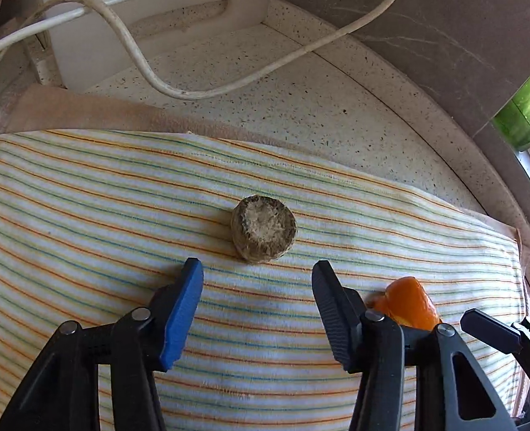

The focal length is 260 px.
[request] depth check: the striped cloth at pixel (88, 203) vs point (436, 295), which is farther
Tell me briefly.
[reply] Point (436, 295) is further away.
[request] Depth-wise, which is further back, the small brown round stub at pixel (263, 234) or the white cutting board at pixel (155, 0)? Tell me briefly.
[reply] That's the white cutting board.
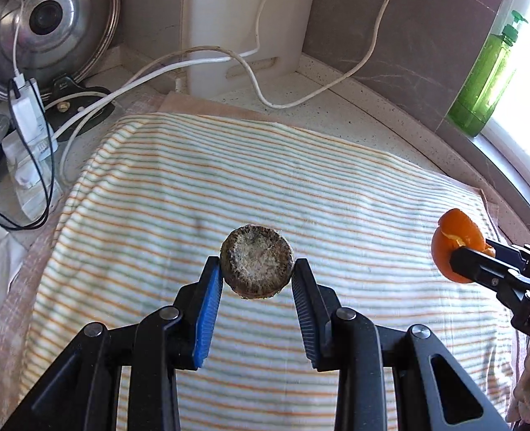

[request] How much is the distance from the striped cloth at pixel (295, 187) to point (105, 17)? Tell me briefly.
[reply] 18.3 in or so.
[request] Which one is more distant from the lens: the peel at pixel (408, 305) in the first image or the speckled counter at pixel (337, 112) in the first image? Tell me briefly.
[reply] The speckled counter is deeper.
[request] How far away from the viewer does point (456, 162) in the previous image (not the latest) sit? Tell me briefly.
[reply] The camera is 10.0 in from point (456, 162) in the previous image (not the latest).
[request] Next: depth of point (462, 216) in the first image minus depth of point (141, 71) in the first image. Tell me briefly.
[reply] Just about 3.2 in.
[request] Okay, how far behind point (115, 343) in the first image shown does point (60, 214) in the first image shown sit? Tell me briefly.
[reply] About 2.0 in further away.
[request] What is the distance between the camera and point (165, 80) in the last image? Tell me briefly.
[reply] The camera is 13.3 in from point (165, 80) in the last image.
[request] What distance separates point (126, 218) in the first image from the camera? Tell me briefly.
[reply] It's about 4.9 in away.
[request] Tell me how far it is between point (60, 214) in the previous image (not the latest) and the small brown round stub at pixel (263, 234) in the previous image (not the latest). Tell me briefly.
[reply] Just about 4.6 in.
